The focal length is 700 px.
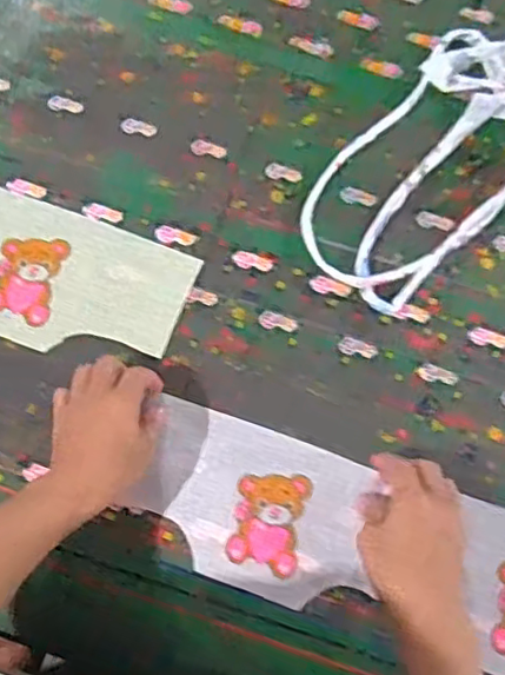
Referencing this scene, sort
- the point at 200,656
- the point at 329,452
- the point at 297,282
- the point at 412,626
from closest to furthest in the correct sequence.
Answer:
the point at 412,626, the point at 200,656, the point at 329,452, the point at 297,282

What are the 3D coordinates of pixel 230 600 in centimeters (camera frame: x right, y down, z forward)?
(-1.9, 22.2, 56.7)

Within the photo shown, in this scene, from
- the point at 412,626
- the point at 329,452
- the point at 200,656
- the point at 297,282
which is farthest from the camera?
the point at 297,282

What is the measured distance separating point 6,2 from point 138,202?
0.892 feet

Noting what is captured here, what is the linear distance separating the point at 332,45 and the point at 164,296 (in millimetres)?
334

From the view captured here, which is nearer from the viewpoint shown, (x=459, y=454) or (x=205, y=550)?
(x=205, y=550)

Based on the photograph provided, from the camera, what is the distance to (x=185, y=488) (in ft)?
1.936

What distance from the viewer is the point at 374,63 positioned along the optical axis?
781mm

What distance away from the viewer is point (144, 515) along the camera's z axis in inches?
22.53

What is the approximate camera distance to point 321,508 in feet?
1.976

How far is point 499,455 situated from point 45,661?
428 millimetres

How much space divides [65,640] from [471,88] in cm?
65.8

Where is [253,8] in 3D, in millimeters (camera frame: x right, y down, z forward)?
(-5, -334, 787)

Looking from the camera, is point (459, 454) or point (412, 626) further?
point (459, 454)

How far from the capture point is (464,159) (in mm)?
753

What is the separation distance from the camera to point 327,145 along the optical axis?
0.740m

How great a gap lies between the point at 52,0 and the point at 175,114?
0.188 m

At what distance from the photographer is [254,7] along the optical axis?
0.786 metres

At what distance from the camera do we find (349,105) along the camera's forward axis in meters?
0.760

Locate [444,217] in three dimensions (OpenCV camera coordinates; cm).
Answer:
(17.9, -10.9, 72.5)

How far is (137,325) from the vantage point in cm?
63.3

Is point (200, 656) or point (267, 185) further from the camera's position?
point (267, 185)

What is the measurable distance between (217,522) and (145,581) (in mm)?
78
